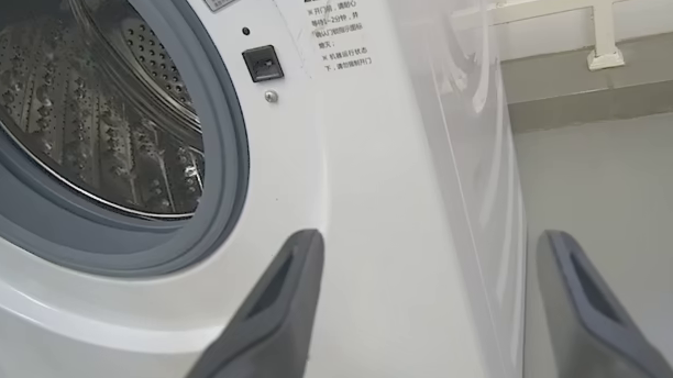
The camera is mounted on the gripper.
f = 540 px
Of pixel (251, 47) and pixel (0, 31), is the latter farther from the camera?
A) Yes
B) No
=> A)
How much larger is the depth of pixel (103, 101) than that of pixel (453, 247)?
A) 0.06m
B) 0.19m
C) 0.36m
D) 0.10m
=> C)
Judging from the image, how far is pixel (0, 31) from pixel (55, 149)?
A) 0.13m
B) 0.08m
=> A)
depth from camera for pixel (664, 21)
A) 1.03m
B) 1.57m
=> A)
